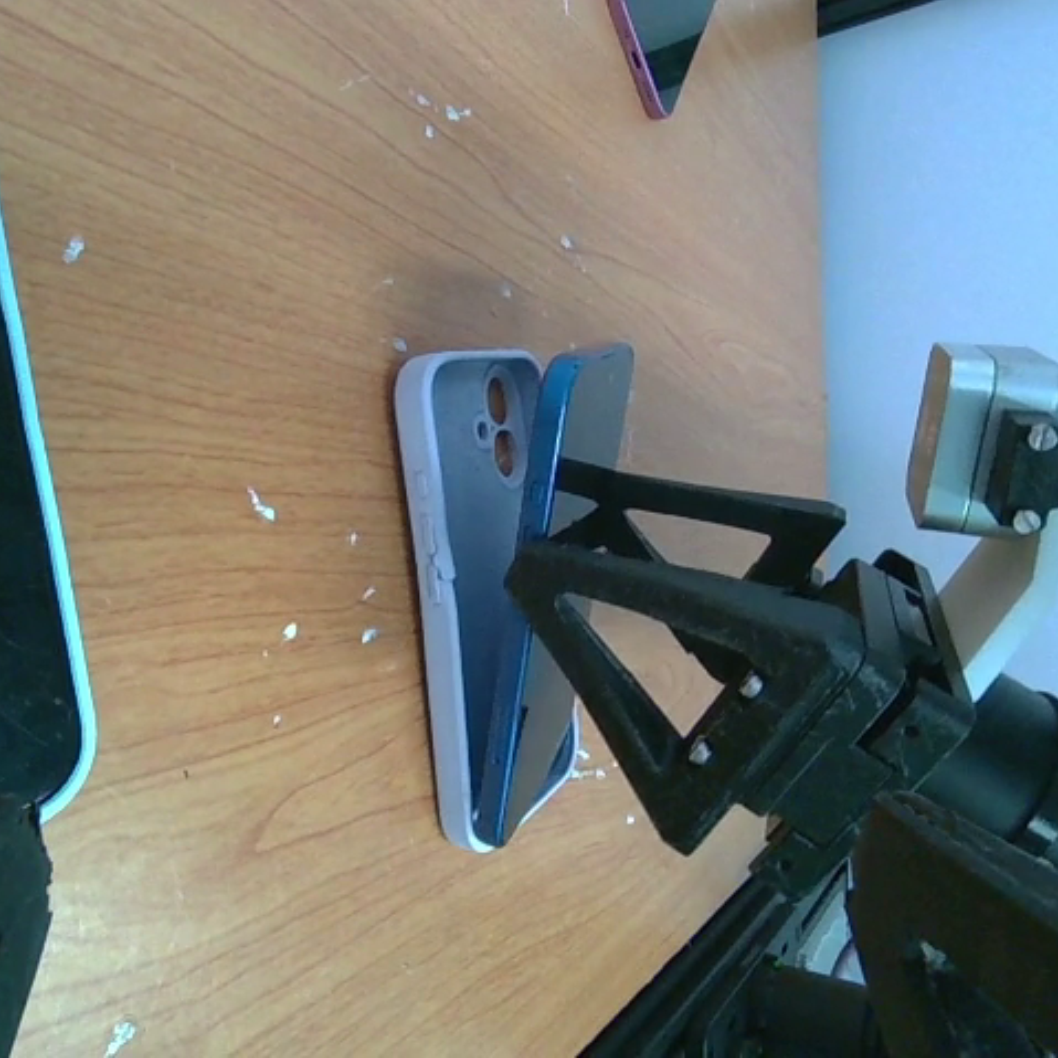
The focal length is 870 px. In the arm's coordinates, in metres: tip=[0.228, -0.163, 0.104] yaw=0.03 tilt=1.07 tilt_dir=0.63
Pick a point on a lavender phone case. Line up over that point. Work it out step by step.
Lavender phone case: at (447, 595)
Spot straight below the gripper: (22, 765)
Error right in the image ≈ 0.125 m
Error up in the image ≈ 0.029 m
Image right, in the arm's axes = (cos(yaw), sin(yaw)) = (cos(0.03), sin(0.03)) = (1.000, 0.030)
Image up, in the arm's axes = (-sin(yaw), cos(yaw)) = (-0.030, 1.000)
Move = error right × image right + error up × image up = 0.125 × (1.000, 0.030) + 0.029 × (-0.030, 1.000) = (0.124, 0.033) m
Target = tip + move = (0.228, -0.163) + (0.124, 0.033) = (0.352, -0.130) m
Length of the move = √(0.124² + 0.033²) = 0.128 m
Lined up to begin with (within 0.02 m)? 0.128 ≥ 0.02, so no
